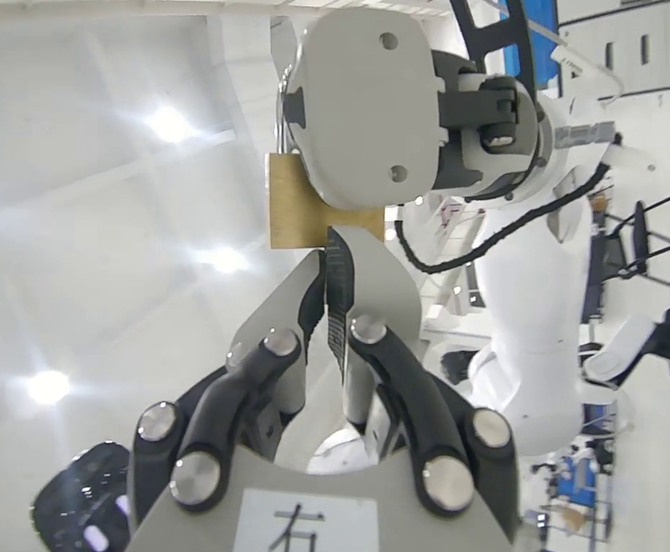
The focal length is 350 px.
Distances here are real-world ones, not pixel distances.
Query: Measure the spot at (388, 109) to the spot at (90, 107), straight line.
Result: 440.4 centimetres
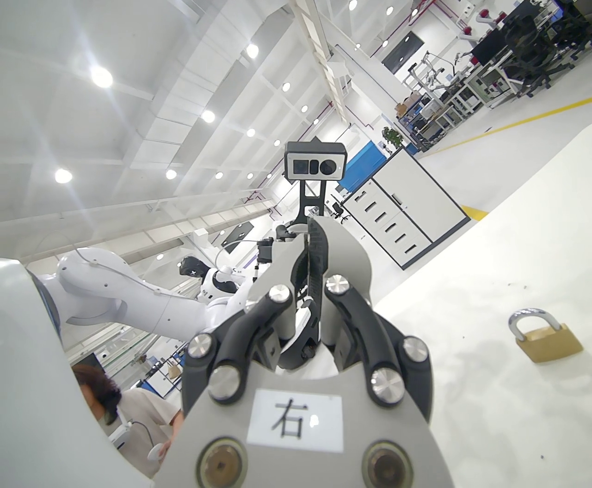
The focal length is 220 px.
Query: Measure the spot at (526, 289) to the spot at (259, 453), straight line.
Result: 36.4 centimetres
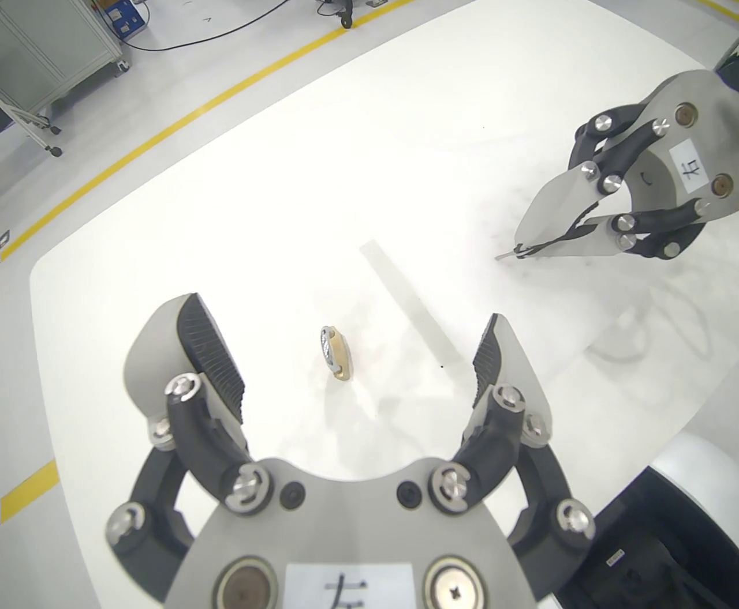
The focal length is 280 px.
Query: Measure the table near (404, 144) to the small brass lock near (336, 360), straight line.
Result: 28.4 centimetres
